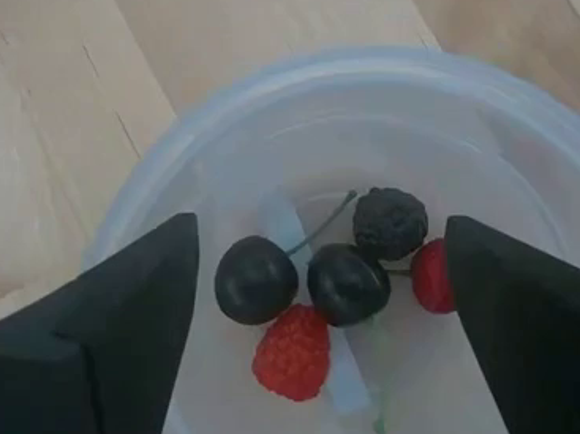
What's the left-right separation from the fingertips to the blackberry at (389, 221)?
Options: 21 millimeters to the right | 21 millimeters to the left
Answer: 21 millimeters to the right
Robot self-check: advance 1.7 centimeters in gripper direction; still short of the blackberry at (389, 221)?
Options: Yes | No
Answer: Yes
